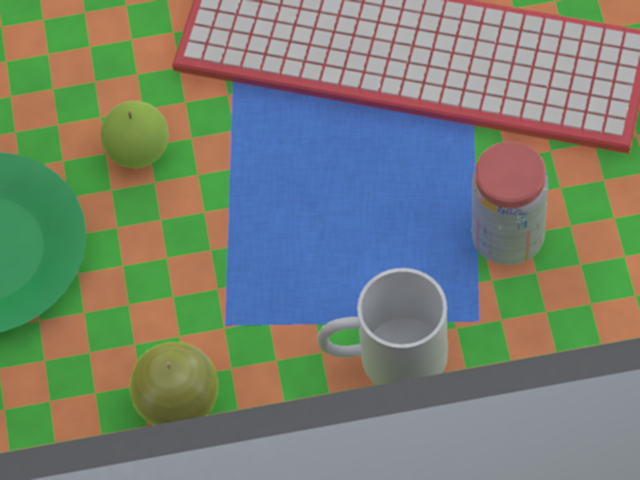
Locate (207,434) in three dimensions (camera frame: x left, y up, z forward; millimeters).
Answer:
(65, -112, 1332)

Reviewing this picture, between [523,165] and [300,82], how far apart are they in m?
0.27

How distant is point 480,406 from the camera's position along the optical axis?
4.409ft

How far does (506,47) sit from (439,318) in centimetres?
30.3

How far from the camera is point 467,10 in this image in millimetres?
2169

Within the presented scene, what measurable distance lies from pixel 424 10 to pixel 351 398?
0.89 metres

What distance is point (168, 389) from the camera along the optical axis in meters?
1.94

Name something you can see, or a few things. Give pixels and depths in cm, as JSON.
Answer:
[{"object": "keyboard", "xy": [430, 62], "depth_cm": 214.6}, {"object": "jar", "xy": [509, 203], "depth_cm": 195.6}]

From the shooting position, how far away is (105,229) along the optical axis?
82.45 inches

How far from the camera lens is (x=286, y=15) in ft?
7.14

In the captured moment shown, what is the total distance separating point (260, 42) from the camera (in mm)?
2163

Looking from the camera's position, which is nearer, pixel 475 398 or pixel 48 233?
pixel 475 398

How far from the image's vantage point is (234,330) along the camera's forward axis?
203.7cm

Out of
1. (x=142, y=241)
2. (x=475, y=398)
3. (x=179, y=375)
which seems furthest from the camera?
(x=142, y=241)

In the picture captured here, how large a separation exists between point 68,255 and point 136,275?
0.06m

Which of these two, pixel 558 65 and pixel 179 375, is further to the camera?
pixel 558 65

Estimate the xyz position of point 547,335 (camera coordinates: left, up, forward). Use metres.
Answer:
(-0.199, -0.084, 2.019)

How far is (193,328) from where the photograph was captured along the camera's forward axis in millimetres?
2041
